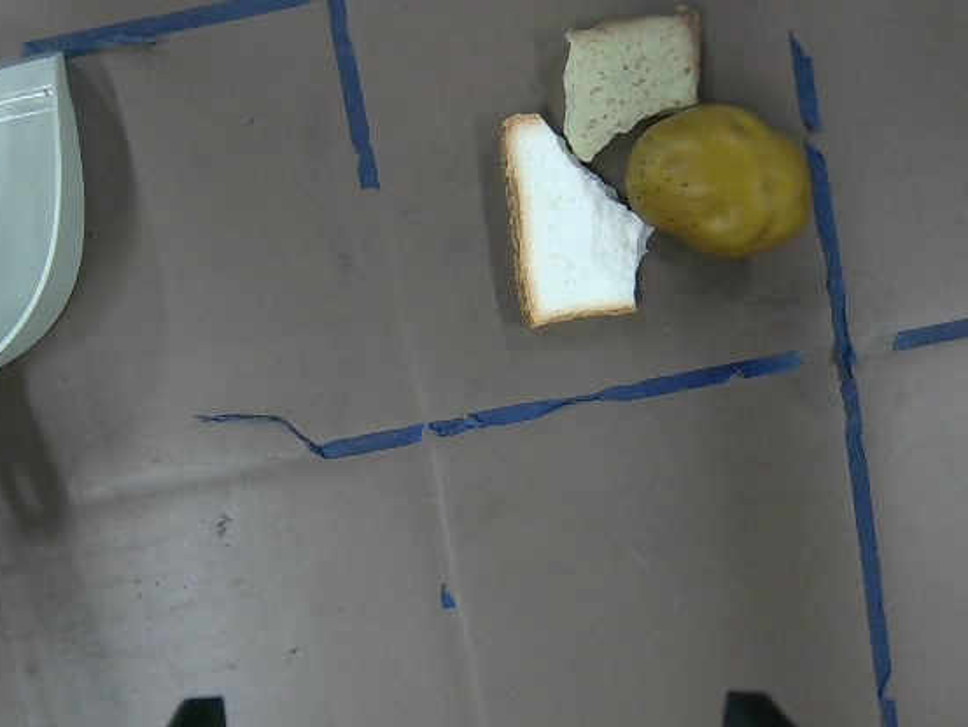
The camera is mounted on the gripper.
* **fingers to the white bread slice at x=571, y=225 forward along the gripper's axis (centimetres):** 28.0
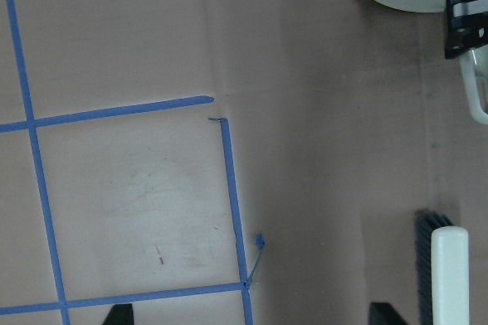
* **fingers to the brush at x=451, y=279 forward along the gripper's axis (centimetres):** 25.4
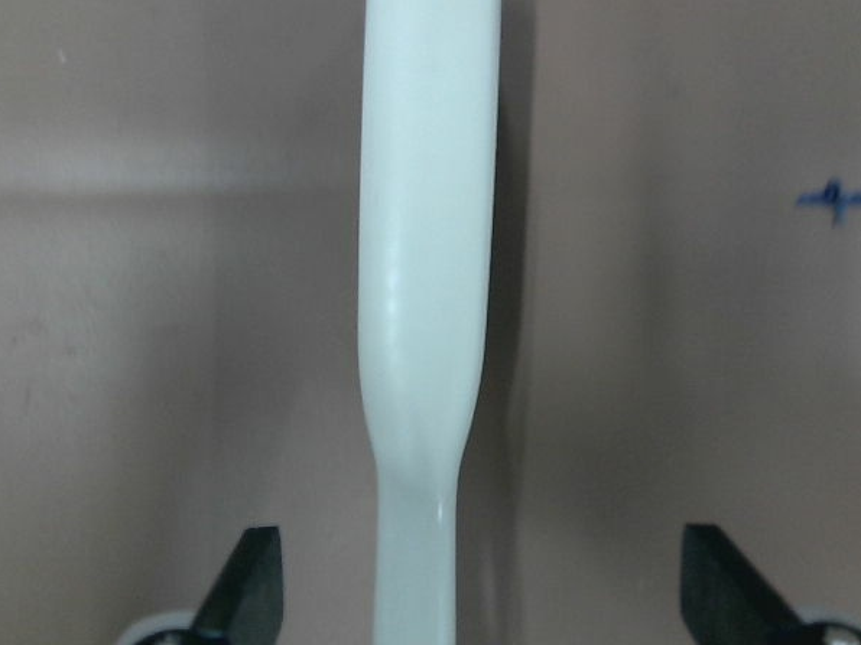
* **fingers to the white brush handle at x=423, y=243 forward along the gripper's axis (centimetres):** 2.9
